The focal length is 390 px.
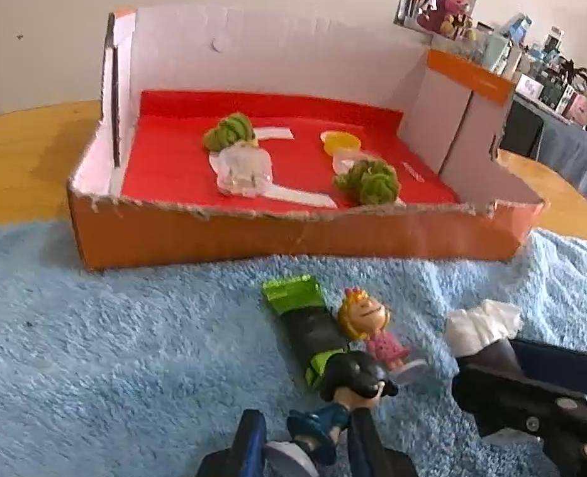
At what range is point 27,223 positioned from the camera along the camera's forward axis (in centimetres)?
19.1

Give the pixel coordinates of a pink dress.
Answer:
(387, 351)

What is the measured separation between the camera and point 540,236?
0.278 metres

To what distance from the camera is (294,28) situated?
30.8 cm

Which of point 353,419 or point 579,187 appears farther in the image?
point 579,187

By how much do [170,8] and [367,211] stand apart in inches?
9.78

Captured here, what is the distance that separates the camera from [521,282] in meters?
0.218

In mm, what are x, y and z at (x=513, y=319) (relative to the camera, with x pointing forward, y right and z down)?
(144, 94, 31)

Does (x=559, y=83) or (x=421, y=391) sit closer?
(x=421, y=391)

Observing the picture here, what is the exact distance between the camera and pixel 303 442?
0.101 meters

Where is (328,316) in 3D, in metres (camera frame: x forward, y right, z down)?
(0.163, 0.015, 0.034)

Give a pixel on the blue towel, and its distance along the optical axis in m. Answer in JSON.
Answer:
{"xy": [22, 377], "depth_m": 0.119}

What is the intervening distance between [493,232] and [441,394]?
108 millimetres

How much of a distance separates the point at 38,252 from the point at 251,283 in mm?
118

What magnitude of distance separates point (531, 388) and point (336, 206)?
0.545 feet

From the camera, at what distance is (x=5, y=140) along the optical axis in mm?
294

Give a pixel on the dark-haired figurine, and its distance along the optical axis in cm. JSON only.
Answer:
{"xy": [337, 409], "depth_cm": 11.0}

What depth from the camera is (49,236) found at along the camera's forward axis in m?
0.185

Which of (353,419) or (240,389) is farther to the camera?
(240,389)

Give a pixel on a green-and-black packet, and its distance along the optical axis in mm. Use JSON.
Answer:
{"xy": [306, 327], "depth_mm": 155}

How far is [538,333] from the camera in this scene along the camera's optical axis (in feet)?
0.606
